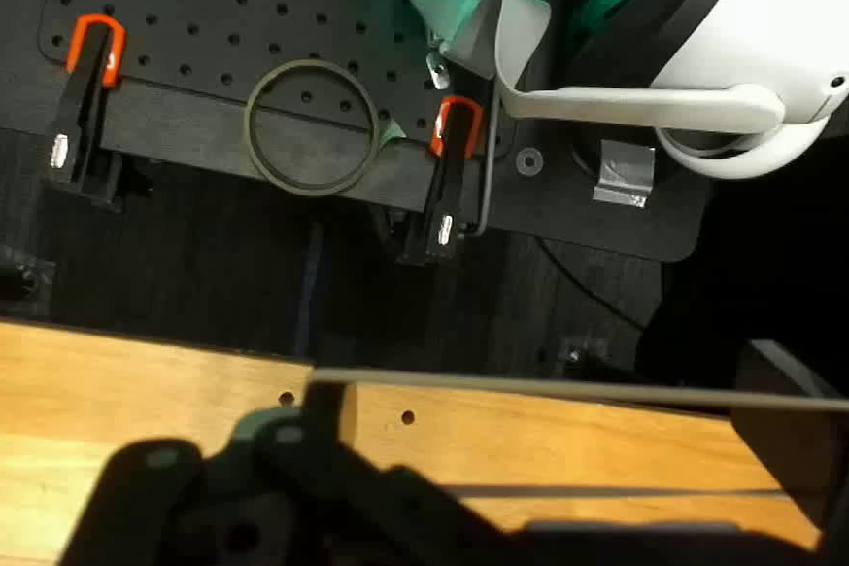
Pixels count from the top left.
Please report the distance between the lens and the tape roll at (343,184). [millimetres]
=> It's roughly 448 mm from the lens.
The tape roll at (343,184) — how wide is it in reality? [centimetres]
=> Probably around 8.5 cm.
